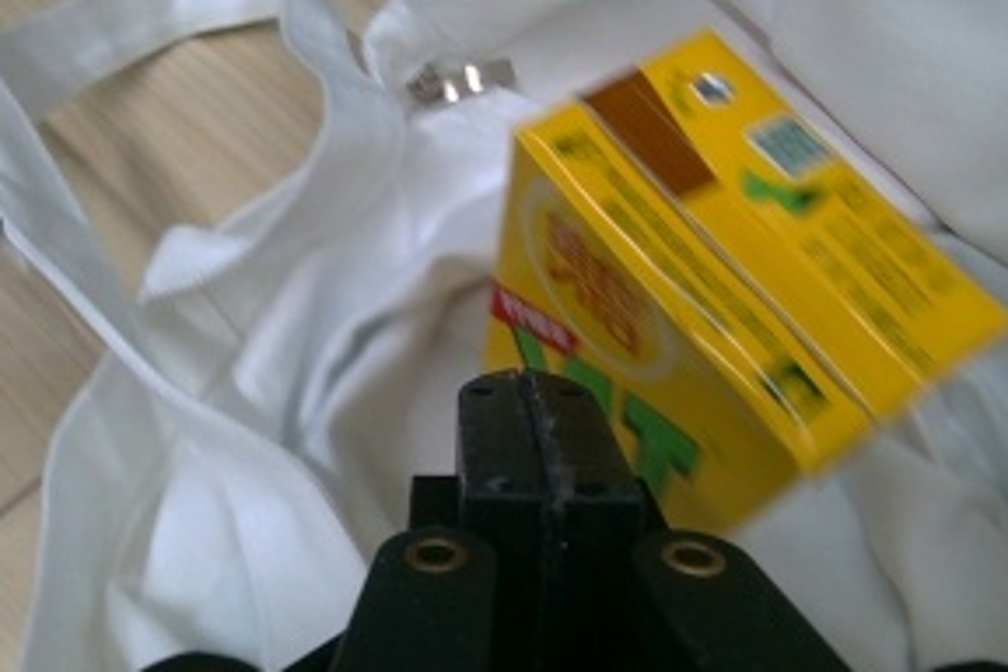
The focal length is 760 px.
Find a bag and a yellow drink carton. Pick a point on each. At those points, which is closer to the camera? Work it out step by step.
Bag: at (981, 540), depth ~ 17.3 cm
Yellow drink carton: at (726, 285), depth ~ 10.0 cm
Comparison: 10.0 < 17.3
Closer to the camera: yellow drink carton
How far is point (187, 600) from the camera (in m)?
0.16
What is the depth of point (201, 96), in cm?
25.9
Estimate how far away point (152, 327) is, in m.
0.18
